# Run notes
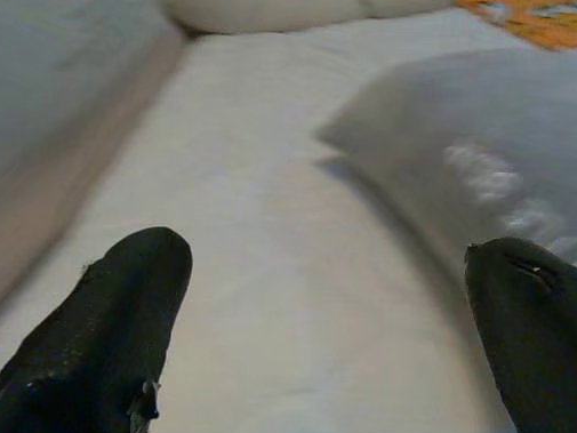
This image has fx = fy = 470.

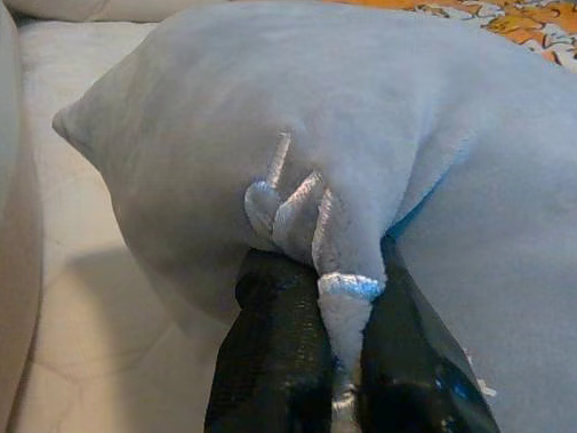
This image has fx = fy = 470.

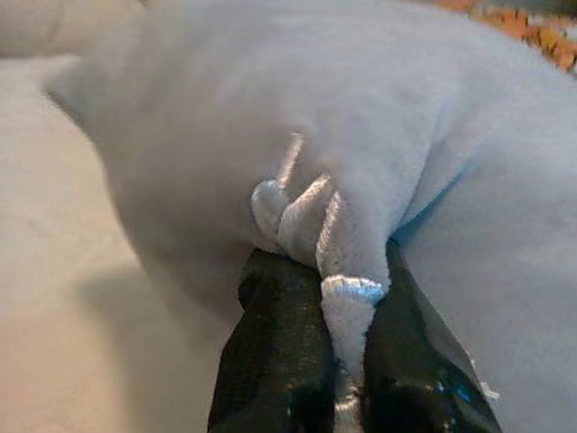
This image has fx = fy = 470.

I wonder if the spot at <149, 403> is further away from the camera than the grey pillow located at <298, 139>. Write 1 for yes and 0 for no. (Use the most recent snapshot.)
1
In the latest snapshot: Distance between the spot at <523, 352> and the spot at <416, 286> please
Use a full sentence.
The estimated distance from the spot at <416, 286> to the spot at <523, 352> is 3.6 cm.
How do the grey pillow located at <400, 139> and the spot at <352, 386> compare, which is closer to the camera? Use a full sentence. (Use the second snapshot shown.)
Measured from the camera, the closer of the grey pillow located at <400, 139> and the spot at <352, 386> is the spot at <352, 386>.
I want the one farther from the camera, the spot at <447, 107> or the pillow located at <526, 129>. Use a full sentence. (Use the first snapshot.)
Of the spot at <447, 107> and the pillow located at <526, 129>, the one sitting further away is the spot at <447, 107>.
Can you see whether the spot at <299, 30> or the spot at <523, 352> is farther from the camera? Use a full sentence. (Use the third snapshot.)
Between the spot at <299, 30> and the spot at <523, 352>, the object deeper in the scene is the spot at <299, 30>.
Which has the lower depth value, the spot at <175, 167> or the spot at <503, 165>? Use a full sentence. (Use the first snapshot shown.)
In the comparison between the spot at <175, 167> and the spot at <503, 165>, the closer to the camera is the spot at <503, 165>.
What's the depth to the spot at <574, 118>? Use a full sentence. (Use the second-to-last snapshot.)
Measured from the camera, the spot at <574, 118> is 12.8 cm away.
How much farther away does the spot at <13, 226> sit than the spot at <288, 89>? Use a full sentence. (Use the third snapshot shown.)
Taking the spot at <288, 89> as the reference, the spot at <13, 226> is farther away by 35.5 cm.
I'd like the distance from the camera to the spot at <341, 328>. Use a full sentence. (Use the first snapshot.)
From where the picture was taken, the spot at <341, 328> is about 35.5 cm away.
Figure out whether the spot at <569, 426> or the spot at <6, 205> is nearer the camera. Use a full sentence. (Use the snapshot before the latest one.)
Between the spot at <6, 205> and the spot at <569, 426>, the one that comes first in depth is the spot at <569, 426>.
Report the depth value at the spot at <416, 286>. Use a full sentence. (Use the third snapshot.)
The spot at <416, 286> appears at a camera distance of 7.2 cm.
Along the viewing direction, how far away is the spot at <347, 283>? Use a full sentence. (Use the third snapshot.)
Measured from the camera, the spot at <347, 283> is 6.7 cm away.
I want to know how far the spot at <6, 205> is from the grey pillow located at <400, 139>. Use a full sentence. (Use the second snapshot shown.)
A straight line from the spot at <6, 205> to the grey pillow located at <400, 139> would be 31.3 cm long.
